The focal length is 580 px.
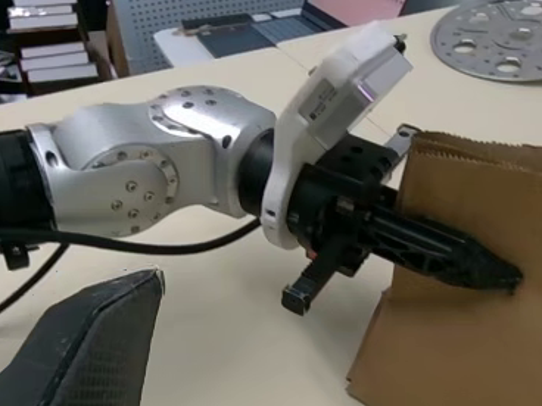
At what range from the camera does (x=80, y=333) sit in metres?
0.075

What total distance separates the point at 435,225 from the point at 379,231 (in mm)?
25

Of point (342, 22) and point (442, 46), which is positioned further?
point (342, 22)

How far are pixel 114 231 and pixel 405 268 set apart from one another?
141 millimetres

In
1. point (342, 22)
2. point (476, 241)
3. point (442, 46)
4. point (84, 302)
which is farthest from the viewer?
point (342, 22)

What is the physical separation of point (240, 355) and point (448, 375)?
12.4 centimetres

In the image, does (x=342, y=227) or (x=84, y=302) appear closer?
(x=84, y=302)

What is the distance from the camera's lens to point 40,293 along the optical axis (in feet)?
1.273

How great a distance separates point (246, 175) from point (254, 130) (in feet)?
0.075

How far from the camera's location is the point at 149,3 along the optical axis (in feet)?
3.764

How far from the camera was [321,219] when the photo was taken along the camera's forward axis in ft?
0.872

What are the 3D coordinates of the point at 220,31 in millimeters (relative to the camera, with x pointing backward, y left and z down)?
(-1081, 91, -313)

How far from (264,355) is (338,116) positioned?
164mm

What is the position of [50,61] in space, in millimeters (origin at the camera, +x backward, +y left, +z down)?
(-1265, 463, -300)

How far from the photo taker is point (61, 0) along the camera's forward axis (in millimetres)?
1287

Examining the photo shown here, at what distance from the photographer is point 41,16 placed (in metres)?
1.246

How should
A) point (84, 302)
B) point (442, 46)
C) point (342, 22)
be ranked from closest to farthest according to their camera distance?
point (84, 302)
point (442, 46)
point (342, 22)

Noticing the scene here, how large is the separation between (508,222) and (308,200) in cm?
8.7

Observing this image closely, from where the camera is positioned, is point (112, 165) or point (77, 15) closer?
point (112, 165)

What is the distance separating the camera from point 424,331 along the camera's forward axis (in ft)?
0.909

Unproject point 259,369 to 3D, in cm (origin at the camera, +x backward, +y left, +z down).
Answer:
(-33.2, 0.6, 9.6)

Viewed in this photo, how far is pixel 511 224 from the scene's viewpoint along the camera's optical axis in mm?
233

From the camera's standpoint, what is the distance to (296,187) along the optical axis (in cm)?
26.9
